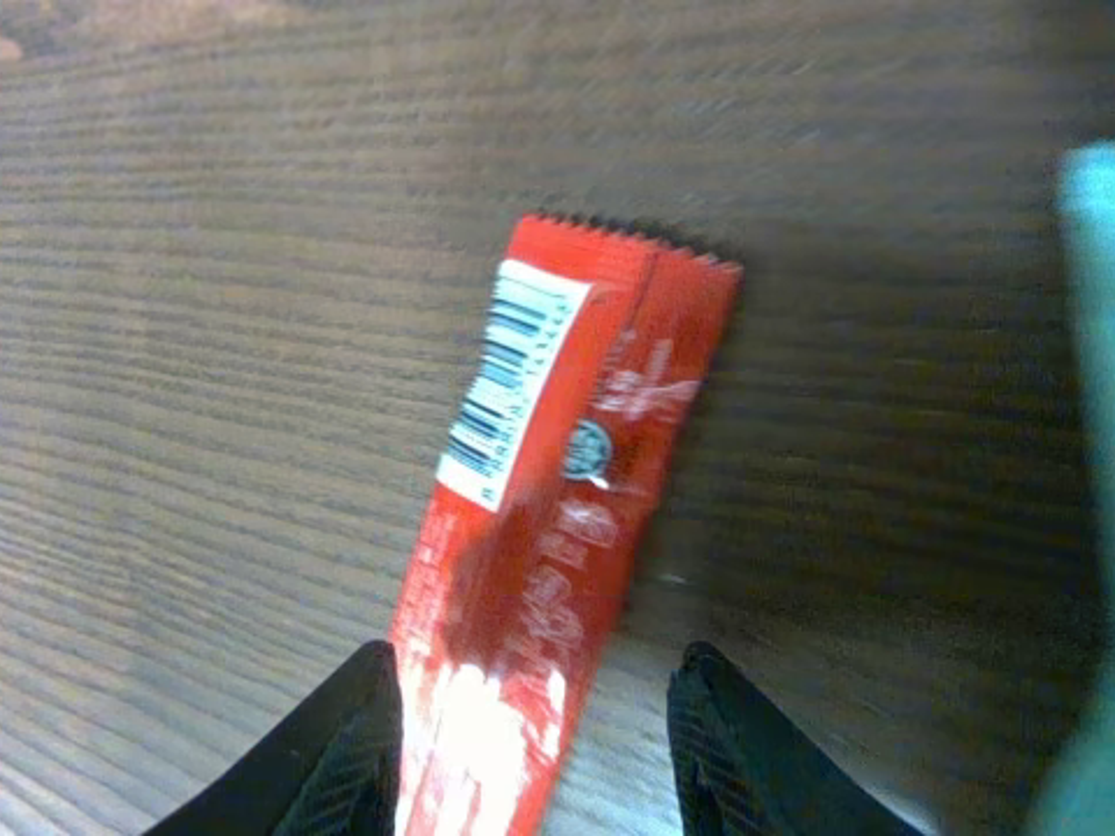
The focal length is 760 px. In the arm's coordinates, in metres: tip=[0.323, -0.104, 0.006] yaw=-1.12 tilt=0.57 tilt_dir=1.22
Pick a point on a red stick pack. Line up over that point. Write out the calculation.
Red stick pack: at (607, 316)
Where the gripper would land: (545, 664)
Gap right in the picture ≈ 0.007 m
Gap up in the picture ≈ 0.047 m
Picture right, in the arm's axes = (cos(yaw), sin(yaw)) = (cos(-1.12), sin(-1.12)) = (0.436, -0.900)
Picture up, in the arm's axes = (-sin(yaw), cos(yaw)) = (0.900, 0.436)
Move = gap right × picture right + gap up × picture up = 0.007 × (0.436, -0.900) + 0.047 × (0.900, 0.436) = (0.045, 0.014) m
Target = tip + move = (0.323, -0.104) + (0.045, 0.014) = (0.368, -0.090) m
Length of the move = √(0.045² + 0.014²) = 0.047 m
Lined up before the move (within 0.02 m)? 0.047 ≥ 0.02, so no
